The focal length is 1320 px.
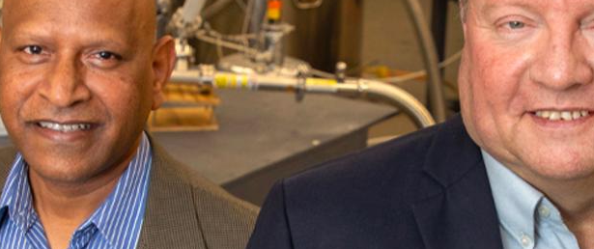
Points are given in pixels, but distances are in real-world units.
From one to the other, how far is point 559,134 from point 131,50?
0.58 metres

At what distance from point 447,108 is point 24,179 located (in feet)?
10.0

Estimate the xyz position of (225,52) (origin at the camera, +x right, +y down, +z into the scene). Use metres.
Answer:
(-0.24, -0.25, 4.52)

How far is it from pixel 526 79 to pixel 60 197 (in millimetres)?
628

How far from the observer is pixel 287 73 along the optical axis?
9.20ft

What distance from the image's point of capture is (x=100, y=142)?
145 centimetres

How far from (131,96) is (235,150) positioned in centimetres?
114

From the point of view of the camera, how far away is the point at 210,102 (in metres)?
2.72

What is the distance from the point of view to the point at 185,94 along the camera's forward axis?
108 inches

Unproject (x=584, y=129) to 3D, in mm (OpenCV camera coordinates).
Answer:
(234, 4, 1063)

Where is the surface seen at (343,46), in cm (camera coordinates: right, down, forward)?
(17, -29, 488)

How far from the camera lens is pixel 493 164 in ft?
3.79

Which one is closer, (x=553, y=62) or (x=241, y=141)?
(x=553, y=62)

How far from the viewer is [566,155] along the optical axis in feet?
3.49

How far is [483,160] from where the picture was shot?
117 cm

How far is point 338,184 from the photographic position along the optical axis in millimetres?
1165

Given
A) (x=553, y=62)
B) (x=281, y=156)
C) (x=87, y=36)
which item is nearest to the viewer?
(x=553, y=62)

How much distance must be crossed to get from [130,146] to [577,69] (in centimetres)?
61

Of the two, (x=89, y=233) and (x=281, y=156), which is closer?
(x=89, y=233)

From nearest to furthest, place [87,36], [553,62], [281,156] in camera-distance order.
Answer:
[553,62]
[87,36]
[281,156]

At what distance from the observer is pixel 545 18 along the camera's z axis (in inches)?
41.7

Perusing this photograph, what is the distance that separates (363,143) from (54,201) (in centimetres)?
146

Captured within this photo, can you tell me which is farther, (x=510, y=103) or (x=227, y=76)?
(x=227, y=76)
